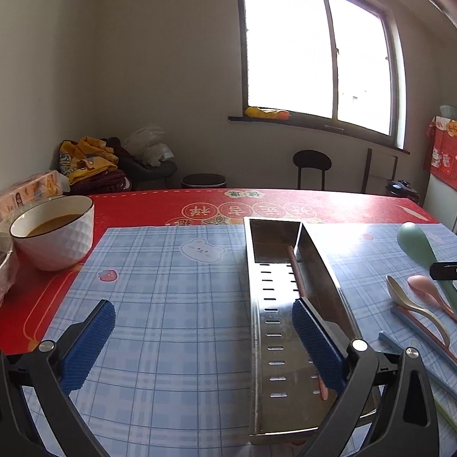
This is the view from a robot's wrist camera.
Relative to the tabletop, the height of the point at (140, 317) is 0 centimeters.
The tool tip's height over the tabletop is 8 centimeters.
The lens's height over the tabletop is 18 centimeters.
